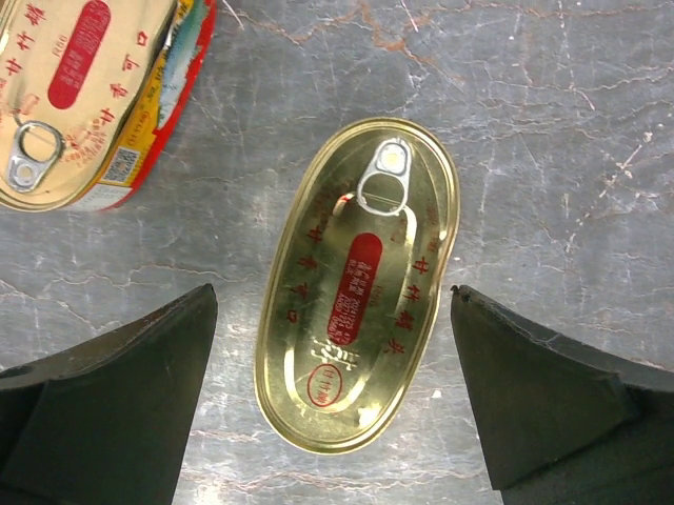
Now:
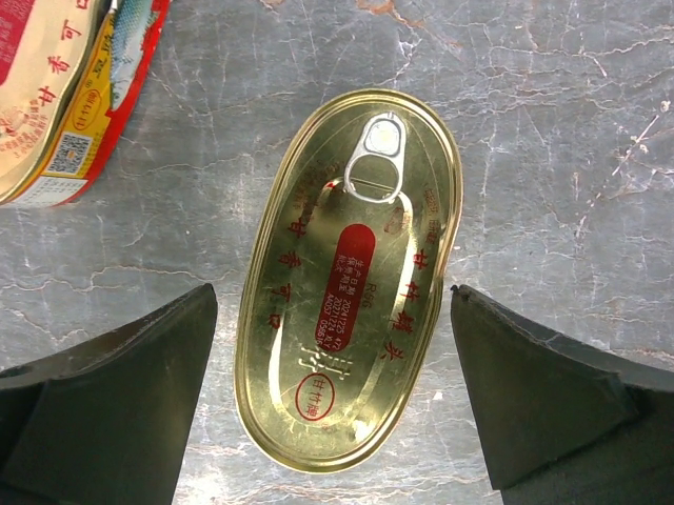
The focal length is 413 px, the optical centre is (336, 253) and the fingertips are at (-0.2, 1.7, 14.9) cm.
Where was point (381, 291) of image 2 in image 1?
[386, 293]
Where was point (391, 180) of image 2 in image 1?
[397, 195]
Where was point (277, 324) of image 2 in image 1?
[294, 319]
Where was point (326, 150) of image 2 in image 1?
[342, 169]
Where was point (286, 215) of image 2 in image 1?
[306, 223]
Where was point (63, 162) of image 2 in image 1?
[116, 172]
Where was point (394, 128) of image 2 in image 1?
[401, 151]
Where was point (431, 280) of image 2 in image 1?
[430, 284]
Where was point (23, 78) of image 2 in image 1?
[89, 101]
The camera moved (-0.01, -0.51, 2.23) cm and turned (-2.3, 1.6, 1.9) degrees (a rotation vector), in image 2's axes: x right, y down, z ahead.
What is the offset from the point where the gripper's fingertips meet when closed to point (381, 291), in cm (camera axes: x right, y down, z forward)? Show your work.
Match in image 1: (386, 293)
Lens distortion: small
Corrected for the turn = (386, 293) rotated by (2.3, -1.6, -1.9) degrees = (375, 275)
Parallax in y = 275 - 291 = -16 px
Pixels from centre = 275 - 253 = 22 px
Depth = (focal length * move down - pixels from centre * move ahead) / parallax = (413 * (-0.51) - 22 * 2.23) / (-16) = (-210.63 - 49.06) / (-16) = -259.69 / (-16) = 16.2 cm
Right of the camera = (x - centre x) * depth / focal length = (381 - 336) * 16.2 / 413 = 1.8 cm
Down from the camera = (y - centre y) * depth / focal length = (291 - 253) * 16.2 / 413 = 1.5 cm
Offset = (right, down, depth) - fingertips = (1.8, 1.5, 16.2) - (-0.2, 1.7, 14.9) = (2.0, -0.2, 1.3) cm
Is that point where the fingertips would close? maybe
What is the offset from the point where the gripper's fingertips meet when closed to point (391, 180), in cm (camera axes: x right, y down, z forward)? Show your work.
Match in image 1: (397, 195)
Lens distortion: small
Corrected for the turn = (397, 195) rotated by (2.3, -1.6, -1.9) degrees = (383, 176)
Parallax in x = 383 - 391 = -8 px, too small to triangulate
Depth ~ 15.0 cm
Right of the camera = (x - centre x) * depth / focal length = (391 - 336) * 15.0 / 413 = 2.0 cm
Down from the camera = (y - centre y) * depth / focal length = (180 - 253) * 15.0 / 413 = -2.7 cm
Offset = (right, down, depth) - fingertips = (2.0, -2.7, 15.0) - (-0.2, 1.7, 14.9) = (2.2, -4.4, 0.1) cm
Is that point where the fingertips would close? no
